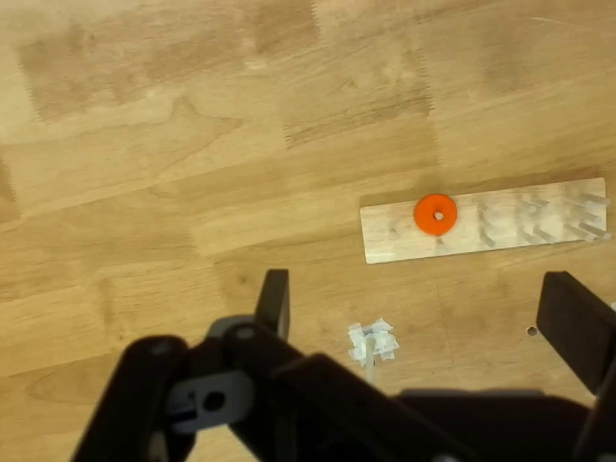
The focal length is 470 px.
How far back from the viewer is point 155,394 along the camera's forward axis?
3.67 inches

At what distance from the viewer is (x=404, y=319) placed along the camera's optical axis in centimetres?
45.7

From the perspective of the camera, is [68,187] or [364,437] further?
[68,187]

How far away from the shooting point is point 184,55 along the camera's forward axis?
427 mm

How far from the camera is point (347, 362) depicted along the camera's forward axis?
0.472 meters

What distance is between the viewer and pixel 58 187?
1.521ft

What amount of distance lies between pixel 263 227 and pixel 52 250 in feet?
0.698

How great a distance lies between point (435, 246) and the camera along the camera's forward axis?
42.3 centimetres

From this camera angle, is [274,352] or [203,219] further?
[203,219]

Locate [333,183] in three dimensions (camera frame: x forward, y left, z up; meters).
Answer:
(0.436, -0.024, 0.044)

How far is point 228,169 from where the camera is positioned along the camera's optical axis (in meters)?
0.443

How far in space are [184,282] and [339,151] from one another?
7.87 inches

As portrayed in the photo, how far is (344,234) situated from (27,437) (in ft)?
1.355

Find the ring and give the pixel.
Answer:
(427,221)

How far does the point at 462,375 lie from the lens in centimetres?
46.3

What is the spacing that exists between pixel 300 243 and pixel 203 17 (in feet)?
0.719

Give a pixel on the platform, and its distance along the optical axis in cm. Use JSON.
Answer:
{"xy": [465, 221], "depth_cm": 41.6}

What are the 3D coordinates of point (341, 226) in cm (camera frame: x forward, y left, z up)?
(44.4, -3.2, 0.5)

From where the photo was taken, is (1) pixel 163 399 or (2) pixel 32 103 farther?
(2) pixel 32 103
